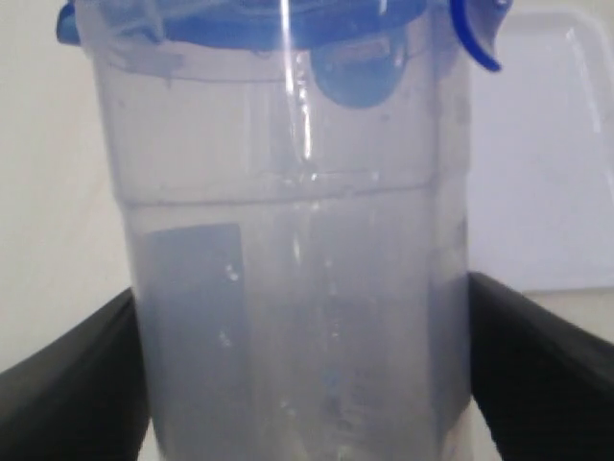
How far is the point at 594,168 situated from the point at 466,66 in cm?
10.8

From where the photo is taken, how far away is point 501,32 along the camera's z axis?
0.351 m

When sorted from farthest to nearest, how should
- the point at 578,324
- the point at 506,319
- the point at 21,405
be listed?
the point at 578,324, the point at 506,319, the point at 21,405

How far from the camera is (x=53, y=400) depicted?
72mm

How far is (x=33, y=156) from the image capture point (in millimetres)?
328

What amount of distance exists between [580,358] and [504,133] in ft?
0.906

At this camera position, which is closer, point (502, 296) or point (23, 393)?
point (23, 393)

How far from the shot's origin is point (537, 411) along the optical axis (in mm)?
83

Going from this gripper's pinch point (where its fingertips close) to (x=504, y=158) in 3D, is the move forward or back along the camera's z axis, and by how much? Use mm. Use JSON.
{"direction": "forward", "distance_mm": 198}

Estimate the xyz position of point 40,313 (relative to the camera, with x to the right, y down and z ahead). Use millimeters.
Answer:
(-161, 64, 291)

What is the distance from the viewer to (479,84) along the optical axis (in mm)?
336

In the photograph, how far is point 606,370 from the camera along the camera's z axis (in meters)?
0.070

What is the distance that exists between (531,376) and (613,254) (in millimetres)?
257

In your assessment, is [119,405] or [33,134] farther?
[33,134]

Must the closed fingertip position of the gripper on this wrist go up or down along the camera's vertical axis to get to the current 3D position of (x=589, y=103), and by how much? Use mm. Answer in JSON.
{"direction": "up", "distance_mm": 105}

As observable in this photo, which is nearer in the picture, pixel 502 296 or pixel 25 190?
pixel 502 296

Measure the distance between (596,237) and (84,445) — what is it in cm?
30.9

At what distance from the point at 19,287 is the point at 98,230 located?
57 mm

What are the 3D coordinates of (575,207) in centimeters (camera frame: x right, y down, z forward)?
(17.2, -0.1, 30.5)

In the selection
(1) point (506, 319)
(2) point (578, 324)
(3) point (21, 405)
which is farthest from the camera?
(2) point (578, 324)

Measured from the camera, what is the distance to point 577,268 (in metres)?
0.291

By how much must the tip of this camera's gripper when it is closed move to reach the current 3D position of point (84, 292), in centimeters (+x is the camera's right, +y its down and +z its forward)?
(-13.8, 2.0, 17.5)

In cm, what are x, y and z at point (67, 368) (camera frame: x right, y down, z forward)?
(-3.9, 2.6, 7.9)

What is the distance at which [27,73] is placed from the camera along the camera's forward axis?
352 millimetres

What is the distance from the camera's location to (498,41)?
1.138 feet

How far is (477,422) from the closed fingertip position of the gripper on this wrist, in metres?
0.191

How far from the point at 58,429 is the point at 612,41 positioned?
409 mm
